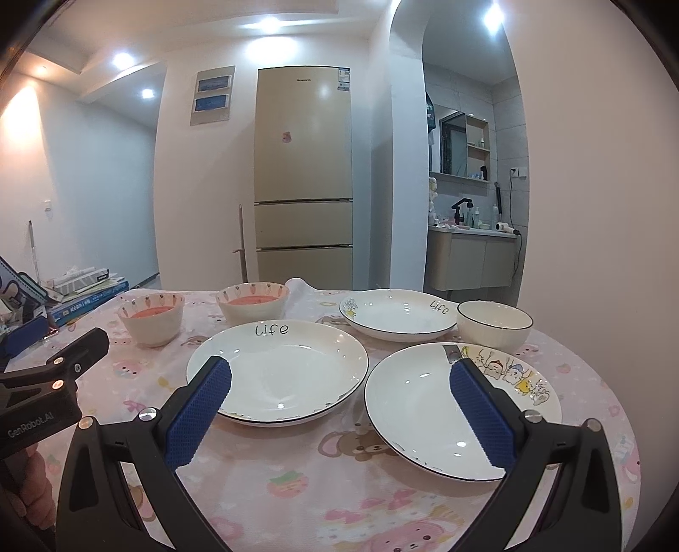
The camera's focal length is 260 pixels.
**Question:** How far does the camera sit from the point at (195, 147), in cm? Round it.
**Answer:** The point at (195, 147) sits about 151 centimetres away.

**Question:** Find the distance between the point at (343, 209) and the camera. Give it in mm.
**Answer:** Around 1329 millimetres.

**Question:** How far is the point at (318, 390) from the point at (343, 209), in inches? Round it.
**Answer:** Close to 47 inches.

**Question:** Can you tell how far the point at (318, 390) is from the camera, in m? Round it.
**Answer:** Approximately 0.26 metres.

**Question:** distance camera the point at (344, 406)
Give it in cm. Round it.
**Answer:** It's about 24 centimetres away.

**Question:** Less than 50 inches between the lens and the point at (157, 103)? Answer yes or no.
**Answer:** No.

